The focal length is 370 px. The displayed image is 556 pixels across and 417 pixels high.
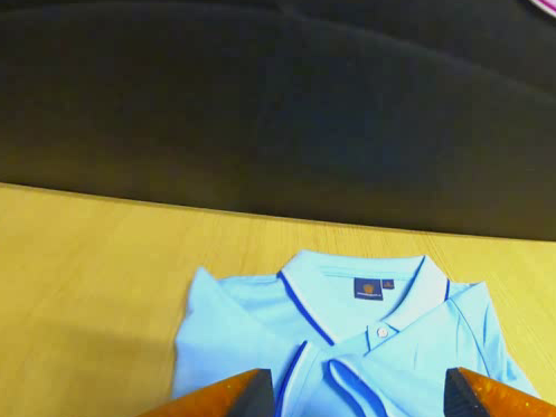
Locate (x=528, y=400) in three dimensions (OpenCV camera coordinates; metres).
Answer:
(0.083, 0.078, 0.085)

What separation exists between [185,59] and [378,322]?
0.298m

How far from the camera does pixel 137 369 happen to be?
8.90 inches

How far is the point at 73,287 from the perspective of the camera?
0.949 feet

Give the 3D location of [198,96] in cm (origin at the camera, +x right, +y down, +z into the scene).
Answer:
(-7.4, -11.0, 29.7)

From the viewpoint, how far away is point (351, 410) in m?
0.202

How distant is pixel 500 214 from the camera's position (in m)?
0.378

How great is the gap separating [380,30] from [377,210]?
0.227m

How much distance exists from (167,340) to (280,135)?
0.730 feet

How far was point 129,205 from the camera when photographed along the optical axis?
1.366 feet

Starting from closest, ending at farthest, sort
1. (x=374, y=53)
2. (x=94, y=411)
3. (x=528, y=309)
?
(x=94, y=411) → (x=374, y=53) → (x=528, y=309)

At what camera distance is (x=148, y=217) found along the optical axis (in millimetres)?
398

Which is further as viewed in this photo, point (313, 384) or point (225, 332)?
point (225, 332)

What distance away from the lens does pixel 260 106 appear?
0.302m

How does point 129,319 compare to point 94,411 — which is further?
point 129,319

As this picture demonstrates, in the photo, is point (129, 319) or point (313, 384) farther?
point (129, 319)

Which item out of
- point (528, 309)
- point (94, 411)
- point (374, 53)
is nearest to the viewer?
point (94, 411)

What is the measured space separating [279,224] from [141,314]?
19.7cm

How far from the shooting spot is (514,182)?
1.103 ft

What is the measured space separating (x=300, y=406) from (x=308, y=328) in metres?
0.079

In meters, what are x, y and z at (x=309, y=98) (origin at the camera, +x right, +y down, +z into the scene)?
(0.023, -0.106, 0.291)

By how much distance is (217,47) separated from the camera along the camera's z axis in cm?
25.8

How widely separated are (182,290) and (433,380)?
0.225 m
